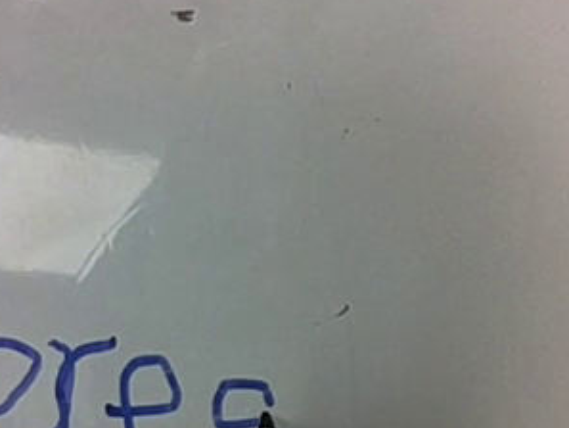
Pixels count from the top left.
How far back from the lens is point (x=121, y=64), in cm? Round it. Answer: 13 cm
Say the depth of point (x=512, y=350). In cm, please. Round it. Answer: 14 cm
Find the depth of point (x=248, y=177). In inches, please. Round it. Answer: 5 in
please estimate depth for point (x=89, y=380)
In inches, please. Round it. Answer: 5 in
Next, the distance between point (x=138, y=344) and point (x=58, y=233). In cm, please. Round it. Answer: 3 cm
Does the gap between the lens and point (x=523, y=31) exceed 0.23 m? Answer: No
